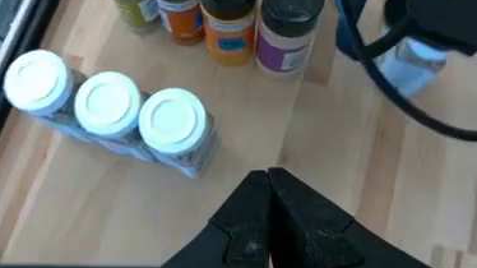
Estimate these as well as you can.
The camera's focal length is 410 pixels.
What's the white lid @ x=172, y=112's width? 4.4 cm.
